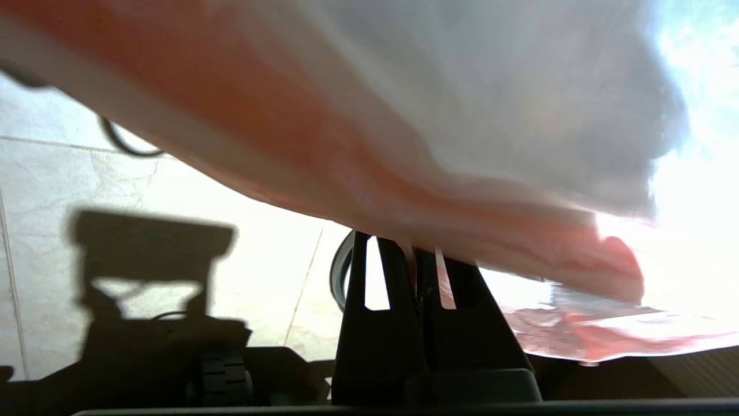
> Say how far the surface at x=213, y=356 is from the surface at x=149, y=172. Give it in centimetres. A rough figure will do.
27 cm
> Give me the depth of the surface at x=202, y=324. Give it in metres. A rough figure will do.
0.50 m
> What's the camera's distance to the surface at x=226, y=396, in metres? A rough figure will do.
0.46 m
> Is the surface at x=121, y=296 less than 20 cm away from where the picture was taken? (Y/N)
N
